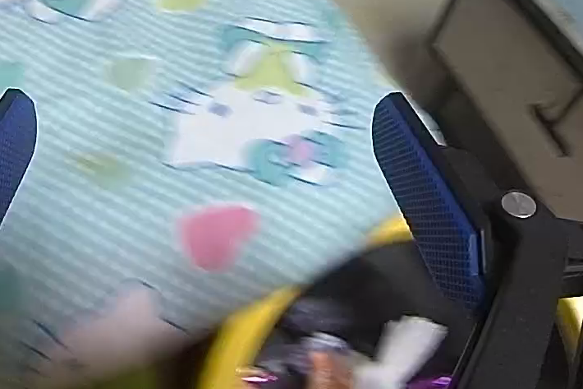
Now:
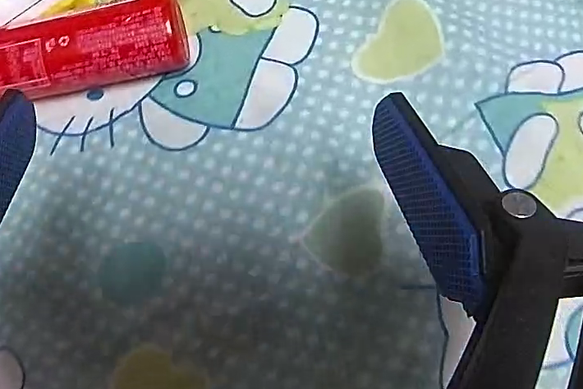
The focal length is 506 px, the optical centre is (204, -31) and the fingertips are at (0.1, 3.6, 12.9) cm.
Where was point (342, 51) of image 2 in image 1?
out of view
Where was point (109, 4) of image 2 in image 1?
out of view
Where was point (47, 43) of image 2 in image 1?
out of view
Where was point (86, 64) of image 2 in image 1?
out of view
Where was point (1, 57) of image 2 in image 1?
out of view
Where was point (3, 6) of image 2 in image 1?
out of view
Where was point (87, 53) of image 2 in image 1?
out of view
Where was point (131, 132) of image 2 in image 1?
[21, 10]
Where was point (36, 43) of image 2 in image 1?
out of view
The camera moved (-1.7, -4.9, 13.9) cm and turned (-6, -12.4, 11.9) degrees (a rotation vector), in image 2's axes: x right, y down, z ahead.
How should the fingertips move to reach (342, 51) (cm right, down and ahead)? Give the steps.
In image 1: out of view, so can't triangulate
Estimated depth ~ 18.5 cm
Right of the camera ~ 5.2 cm
Down from the camera ~ 3.1 cm
Offset = (right, down, depth) - fingertips = (5.2, 3.1, 18.5) - (0.1, 3.6, 12.9) = (5.1, -0.5, 5.6) cm
Is that point where the fingertips would close? no
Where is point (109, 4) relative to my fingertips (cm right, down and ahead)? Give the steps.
In image 1: out of view, so can't triangulate
Estimated depth ~ 19.2 cm
Right of the camera = (x - centre x) * depth / focal length = (109 - 204) * 19.2 / 506 = -3.6 cm
Down from the camera = (y - centre y) * depth / focal length = (4 - (-31)) * 19.2 / 506 = 1.3 cm
Offset = (right, down, depth) - fingertips = (-3.6, 1.3, 19.2) - (0.1, 3.6, 12.9) = (-3.7, -2.3, 6.3) cm
Is that point where the fingertips would close? no
